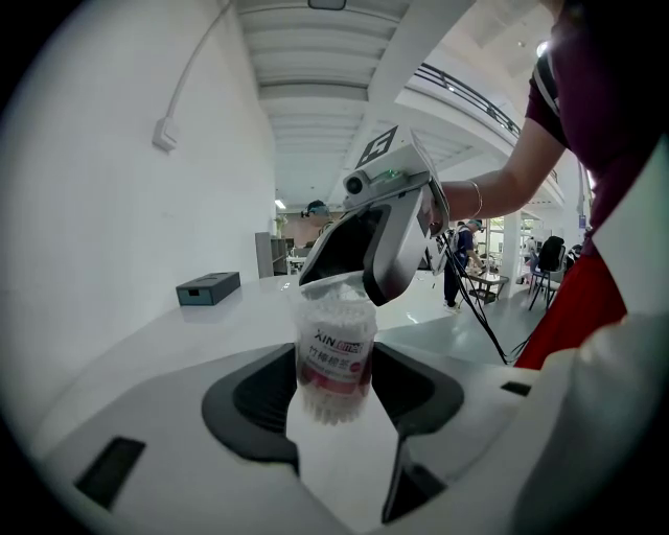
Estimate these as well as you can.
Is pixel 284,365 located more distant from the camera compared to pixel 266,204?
no
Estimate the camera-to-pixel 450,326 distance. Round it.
Estimated at 34 centimetres.
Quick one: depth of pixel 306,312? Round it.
Maybe 7 centimetres.
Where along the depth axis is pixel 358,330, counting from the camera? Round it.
Around 7 centimetres.
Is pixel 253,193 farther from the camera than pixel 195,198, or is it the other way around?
The farther one is pixel 253,193.
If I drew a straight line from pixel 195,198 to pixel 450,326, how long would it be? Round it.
The distance is about 101 centimetres.
